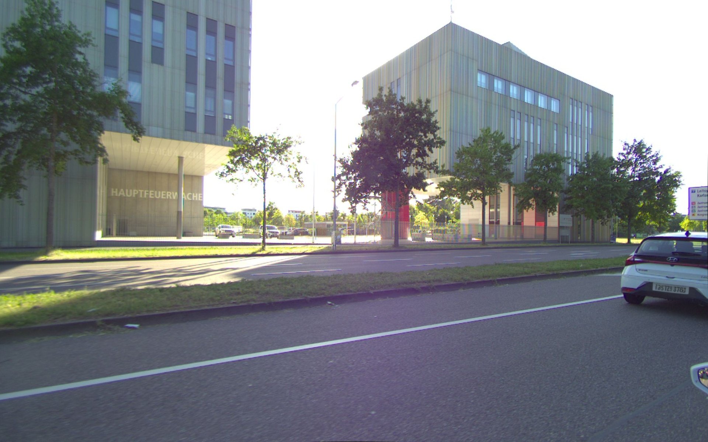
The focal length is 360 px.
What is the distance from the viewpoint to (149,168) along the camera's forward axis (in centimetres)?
4005

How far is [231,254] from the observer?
19.3m

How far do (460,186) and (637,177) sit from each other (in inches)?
1126

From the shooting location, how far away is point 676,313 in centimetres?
623

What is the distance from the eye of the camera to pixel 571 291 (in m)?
8.08

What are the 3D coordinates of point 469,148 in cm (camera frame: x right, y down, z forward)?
(907, -585, 2923)

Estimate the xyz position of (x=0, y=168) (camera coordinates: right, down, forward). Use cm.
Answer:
(-1642, -247, 1676)

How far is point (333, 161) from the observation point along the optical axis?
24.2 metres

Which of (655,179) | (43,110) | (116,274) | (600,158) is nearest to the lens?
(116,274)

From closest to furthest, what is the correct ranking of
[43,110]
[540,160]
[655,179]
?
[43,110] < [540,160] < [655,179]

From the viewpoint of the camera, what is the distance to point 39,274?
10.00 m

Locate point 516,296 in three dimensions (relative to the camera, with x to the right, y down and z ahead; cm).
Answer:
(328, 143, 745)

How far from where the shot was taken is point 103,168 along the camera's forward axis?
1281 inches

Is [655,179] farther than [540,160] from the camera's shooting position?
Yes

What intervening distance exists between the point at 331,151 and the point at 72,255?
636 inches

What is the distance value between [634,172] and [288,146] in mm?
46518

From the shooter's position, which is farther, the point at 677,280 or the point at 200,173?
the point at 200,173

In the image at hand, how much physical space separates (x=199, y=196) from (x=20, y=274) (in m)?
34.5

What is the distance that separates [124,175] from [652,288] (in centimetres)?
4484

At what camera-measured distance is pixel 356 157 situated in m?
25.5

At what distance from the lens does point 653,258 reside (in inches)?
221

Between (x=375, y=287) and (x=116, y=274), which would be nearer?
(x=375, y=287)

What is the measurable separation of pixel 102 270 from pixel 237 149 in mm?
11903
